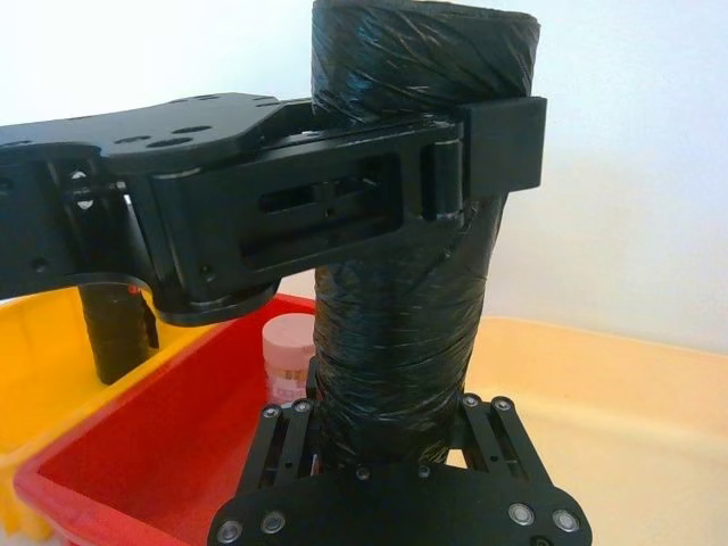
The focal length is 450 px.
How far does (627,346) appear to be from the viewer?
0.37 m

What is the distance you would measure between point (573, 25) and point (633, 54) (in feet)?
0.16

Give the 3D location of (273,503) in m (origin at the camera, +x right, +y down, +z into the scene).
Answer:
(-0.022, 0.054, 0.105)

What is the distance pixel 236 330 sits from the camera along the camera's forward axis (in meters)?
0.38

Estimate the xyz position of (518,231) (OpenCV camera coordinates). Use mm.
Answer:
(142, -39, 419)

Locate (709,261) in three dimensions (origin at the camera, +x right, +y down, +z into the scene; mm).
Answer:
(292, -10, 376)

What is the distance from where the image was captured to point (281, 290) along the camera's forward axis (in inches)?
21.10

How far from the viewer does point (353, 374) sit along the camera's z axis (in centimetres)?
12.6

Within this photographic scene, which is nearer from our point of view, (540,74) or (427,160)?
(427,160)

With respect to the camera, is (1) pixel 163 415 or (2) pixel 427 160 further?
(1) pixel 163 415

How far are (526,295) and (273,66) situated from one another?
0.34m

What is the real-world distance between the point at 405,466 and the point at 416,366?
26 millimetres

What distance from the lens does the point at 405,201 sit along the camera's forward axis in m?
0.09

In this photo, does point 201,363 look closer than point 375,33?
No

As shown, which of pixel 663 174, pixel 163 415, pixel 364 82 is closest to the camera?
pixel 364 82

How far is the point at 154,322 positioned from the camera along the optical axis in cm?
41.6

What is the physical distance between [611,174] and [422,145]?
0.36 m

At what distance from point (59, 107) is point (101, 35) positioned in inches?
4.90

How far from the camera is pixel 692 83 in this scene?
1.096ft

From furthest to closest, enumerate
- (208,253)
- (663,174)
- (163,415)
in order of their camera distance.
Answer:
(663,174) → (163,415) → (208,253)

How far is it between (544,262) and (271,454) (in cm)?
35.6

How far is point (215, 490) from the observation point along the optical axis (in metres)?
0.30

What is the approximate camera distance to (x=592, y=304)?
422mm
